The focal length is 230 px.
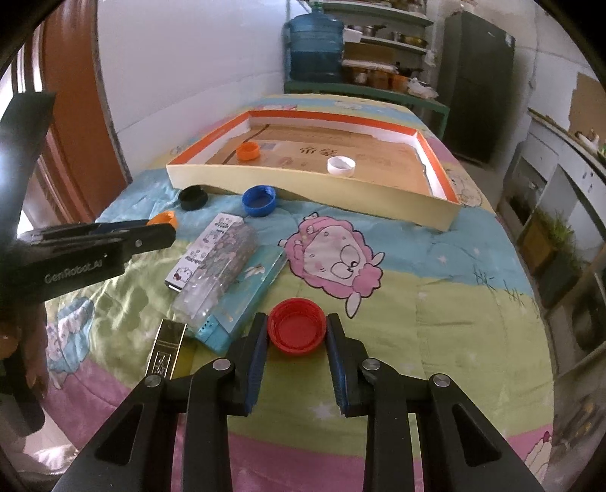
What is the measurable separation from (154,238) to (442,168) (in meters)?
0.286

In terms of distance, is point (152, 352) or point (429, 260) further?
point (429, 260)

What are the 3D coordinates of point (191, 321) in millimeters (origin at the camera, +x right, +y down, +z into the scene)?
(-61, 35, 119)

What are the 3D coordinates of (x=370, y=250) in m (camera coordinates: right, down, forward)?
(0.054, -0.006, 0.174)

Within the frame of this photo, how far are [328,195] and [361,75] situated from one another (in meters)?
1.082

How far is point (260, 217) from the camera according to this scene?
0.200m

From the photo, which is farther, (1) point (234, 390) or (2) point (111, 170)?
(2) point (111, 170)

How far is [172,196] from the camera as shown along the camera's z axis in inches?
8.96

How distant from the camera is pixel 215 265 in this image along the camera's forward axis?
0.143 metres

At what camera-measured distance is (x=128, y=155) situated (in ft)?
0.847

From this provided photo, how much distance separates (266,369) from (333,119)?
377 mm

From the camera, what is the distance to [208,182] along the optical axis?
0.219 meters

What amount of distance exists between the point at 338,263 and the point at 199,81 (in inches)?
19.24

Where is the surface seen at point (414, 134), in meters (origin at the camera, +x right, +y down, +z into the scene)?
(0.190, -0.205, 0.316)

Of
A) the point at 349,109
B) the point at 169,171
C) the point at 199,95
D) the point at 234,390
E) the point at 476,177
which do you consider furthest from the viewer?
the point at 476,177

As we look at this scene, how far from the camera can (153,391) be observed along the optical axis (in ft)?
0.180

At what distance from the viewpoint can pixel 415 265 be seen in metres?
0.166

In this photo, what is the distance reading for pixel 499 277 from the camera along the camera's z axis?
15.6cm

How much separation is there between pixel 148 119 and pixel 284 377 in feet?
1.343

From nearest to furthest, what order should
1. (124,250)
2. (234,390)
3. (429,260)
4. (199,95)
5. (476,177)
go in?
(234,390)
(124,250)
(429,260)
(199,95)
(476,177)

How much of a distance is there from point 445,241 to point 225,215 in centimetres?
19.6

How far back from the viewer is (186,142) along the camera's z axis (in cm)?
34.6

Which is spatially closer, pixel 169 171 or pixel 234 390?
pixel 234 390
